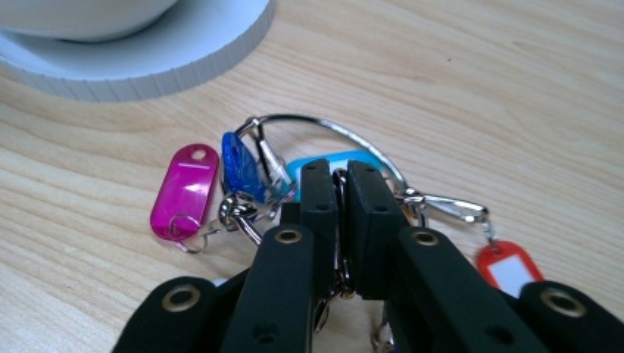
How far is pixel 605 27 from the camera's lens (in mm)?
224

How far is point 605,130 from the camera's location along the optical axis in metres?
0.18

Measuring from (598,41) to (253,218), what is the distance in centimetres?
25.9

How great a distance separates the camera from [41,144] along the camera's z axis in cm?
14.7

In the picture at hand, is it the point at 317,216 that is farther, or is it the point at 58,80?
the point at 58,80

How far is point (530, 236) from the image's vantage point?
146 millimetres

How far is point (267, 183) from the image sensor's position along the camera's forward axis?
133 mm

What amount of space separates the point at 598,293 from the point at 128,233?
20.0 cm

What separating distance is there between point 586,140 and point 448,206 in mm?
98

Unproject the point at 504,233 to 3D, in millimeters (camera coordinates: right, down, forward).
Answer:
(88, 26, 146)

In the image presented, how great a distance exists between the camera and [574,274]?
0.14 metres

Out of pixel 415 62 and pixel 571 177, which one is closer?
pixel 571 177

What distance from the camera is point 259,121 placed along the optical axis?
0.16 meters

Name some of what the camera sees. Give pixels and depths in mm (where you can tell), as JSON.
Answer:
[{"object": "table", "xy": [515, 88], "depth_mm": 189}, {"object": "pink tag", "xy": [184, 191], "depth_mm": 133}, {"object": "dark blue tag", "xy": [239, 168], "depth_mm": 121}, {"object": "red tag", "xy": [509, 268], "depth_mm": 125}, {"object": "light blue tag", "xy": [330, 159]}, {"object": "key ring", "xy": [336, 128]}]

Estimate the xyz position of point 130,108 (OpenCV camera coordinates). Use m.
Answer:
(-0.091, -0.034, 0.161)

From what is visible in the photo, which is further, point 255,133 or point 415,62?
point 415,62

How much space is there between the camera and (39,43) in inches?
6.23

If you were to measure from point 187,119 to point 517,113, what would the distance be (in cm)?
18.0
